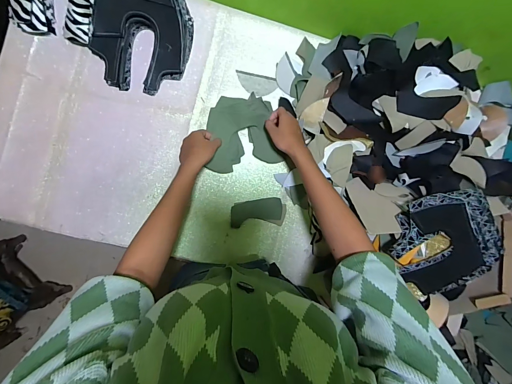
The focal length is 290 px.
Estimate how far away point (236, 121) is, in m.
0.644
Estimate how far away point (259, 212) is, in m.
0.672
